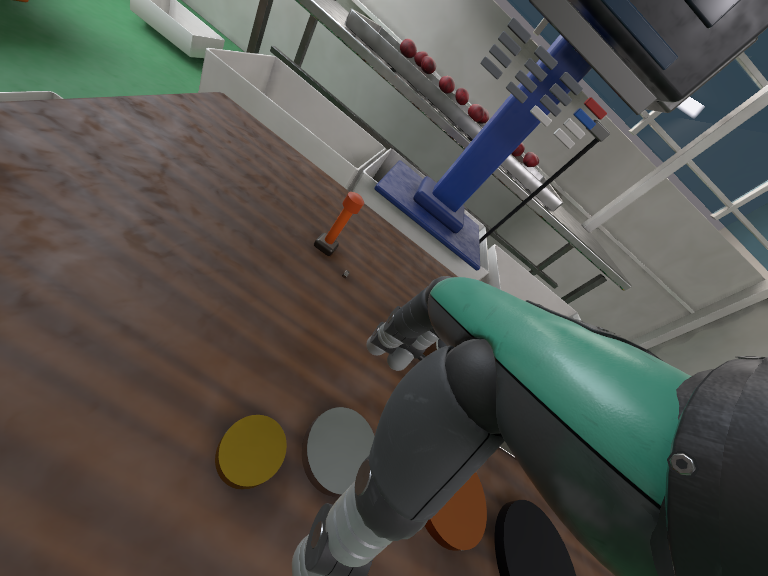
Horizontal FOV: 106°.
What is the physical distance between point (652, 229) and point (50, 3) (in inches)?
197.67

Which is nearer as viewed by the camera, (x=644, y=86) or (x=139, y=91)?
(x=644, y=86)

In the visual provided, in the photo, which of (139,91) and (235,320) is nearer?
(235,320)

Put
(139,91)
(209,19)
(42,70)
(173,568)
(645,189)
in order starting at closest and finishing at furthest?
(173,568), (42,70), (139,91), (645,189), (209,19)

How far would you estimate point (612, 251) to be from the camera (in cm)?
319.1

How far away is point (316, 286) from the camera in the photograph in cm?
43.1

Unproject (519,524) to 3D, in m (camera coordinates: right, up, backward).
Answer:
(0.170, -0.297, -0.364)

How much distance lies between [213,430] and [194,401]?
3.1 centimetres

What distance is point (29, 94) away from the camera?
0.975 m

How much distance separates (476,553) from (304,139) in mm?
1121

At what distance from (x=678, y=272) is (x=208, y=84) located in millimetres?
4393

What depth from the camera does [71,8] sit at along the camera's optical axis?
181.3 cm

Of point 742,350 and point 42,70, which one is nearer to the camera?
point 42,70

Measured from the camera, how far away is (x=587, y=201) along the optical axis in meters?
2.975

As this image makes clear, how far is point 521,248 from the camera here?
11.216 ft

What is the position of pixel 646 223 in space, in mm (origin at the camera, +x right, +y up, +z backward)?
(2675, 657, -2958)

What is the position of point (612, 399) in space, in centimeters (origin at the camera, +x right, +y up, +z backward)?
(4.8, -2.3, -6.1)

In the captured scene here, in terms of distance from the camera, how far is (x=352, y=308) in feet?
1.463

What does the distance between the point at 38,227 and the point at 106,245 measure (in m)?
0.049

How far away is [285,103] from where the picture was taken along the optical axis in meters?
1.337

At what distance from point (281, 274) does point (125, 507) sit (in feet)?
0.884

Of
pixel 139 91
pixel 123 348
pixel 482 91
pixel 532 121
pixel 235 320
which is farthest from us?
pixel 482 91

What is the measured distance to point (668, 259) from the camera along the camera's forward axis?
3099mm
